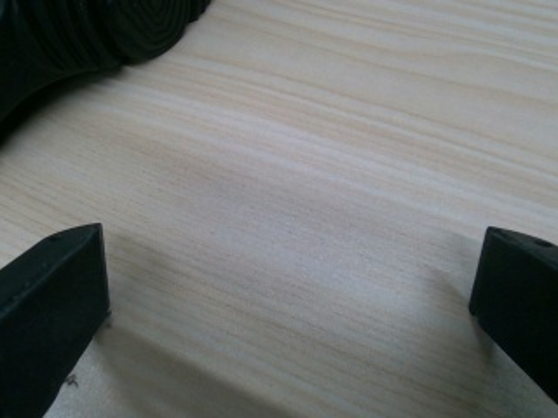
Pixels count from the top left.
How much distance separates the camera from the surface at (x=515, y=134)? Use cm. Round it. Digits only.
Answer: 13
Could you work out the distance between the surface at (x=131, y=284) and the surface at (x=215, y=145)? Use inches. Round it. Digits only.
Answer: 2
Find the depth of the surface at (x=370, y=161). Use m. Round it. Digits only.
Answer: 0.12
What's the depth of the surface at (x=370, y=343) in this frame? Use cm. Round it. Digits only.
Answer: 10
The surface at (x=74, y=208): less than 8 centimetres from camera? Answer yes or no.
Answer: no
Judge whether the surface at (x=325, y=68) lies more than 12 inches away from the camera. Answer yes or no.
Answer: no
